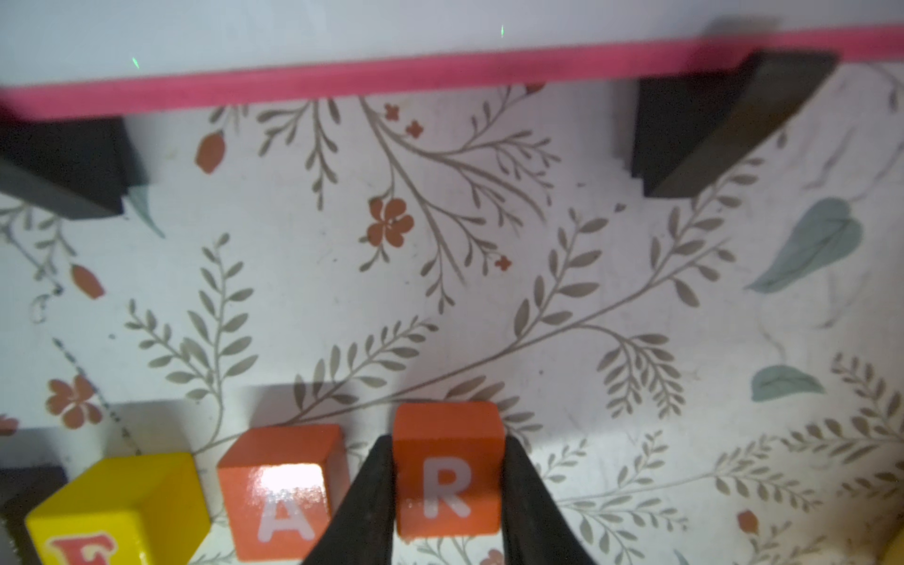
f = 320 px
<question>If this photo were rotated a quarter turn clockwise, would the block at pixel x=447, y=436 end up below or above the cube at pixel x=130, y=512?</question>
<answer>below</answer>
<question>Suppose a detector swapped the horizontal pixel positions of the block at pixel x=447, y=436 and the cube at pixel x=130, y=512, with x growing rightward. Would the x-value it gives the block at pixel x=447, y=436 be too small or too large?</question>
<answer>too small</answer>
